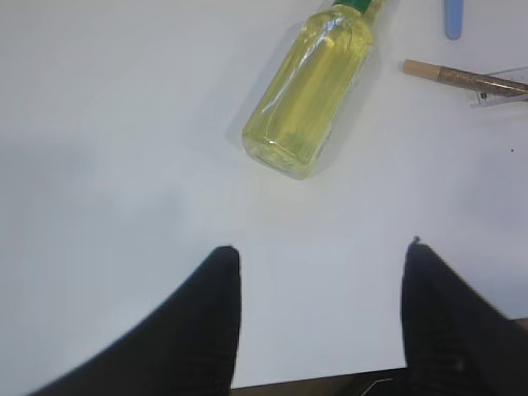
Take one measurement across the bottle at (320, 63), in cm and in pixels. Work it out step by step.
True size: about 5.8 cm
Endpoints: (289, 48), (354, 79)
Size in pixels = sqrt((354 - 289)^2 + (79 - 48)^2) = 72 px
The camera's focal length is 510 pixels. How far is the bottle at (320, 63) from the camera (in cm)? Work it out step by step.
Distance = focal length * true size / size in pixels = 510 * 5.8 / 72 = 41.1 cm
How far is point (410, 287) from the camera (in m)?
0.110
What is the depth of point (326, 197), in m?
0.430
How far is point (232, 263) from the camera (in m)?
0.108
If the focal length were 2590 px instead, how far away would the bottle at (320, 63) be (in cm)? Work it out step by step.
Distance = focal length * true size / size in pixels = 2590 * 5.8 / 72 = 208.6 cm
